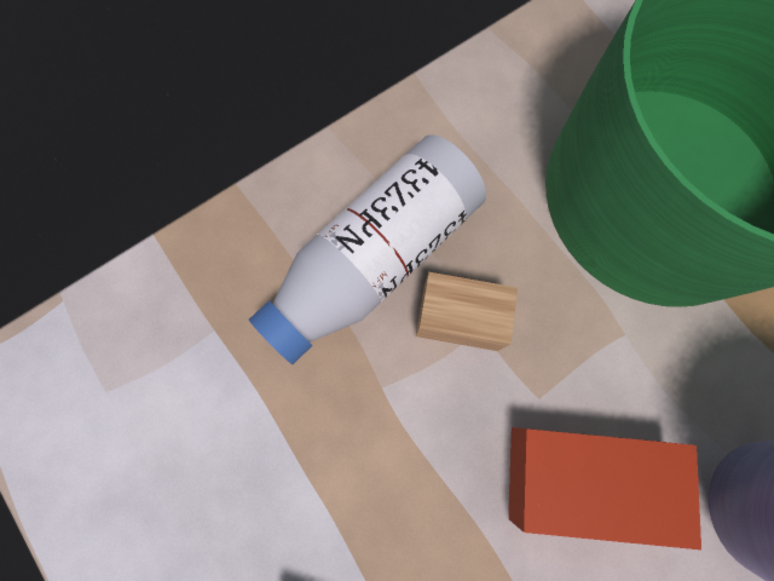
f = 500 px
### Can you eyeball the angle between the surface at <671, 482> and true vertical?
90°.

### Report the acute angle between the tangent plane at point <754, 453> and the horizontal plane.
83°.

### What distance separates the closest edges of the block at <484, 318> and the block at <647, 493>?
38 mm.

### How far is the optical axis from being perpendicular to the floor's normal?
76°.

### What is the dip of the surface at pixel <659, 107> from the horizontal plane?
0°.

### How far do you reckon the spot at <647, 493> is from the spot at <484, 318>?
103 mm.

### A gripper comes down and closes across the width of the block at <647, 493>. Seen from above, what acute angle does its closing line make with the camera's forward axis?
5°.

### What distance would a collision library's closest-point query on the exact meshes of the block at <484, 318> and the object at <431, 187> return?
7 mm.

